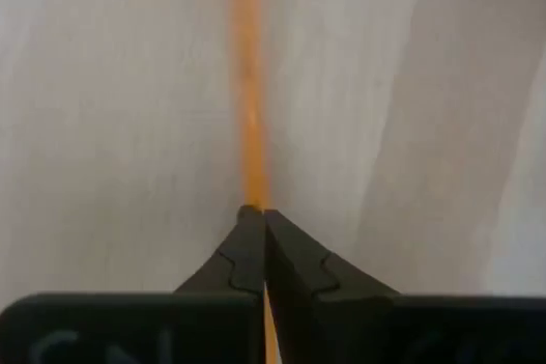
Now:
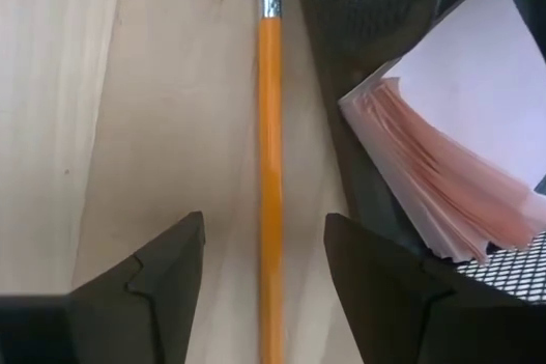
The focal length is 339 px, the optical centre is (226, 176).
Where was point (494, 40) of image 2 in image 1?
out of view
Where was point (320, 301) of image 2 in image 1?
out of view
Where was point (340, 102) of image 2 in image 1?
out of view
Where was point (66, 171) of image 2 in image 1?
[376, 85]
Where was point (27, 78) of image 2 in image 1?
[355, 7]
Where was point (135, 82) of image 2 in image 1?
[438, 12]
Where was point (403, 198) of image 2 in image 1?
out of view
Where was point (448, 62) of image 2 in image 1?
out of view
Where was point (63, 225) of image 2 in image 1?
[369, 131]
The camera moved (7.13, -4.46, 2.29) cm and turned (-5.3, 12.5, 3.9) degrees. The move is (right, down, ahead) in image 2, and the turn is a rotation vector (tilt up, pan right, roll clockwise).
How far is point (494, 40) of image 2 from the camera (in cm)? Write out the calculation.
In image 1: out of view, so can't triangulate
Depth ≈ 11.7 cm
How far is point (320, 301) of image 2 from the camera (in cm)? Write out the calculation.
In image 1: out of view, so can't triangulate
Depth ≈ 12.5 cm
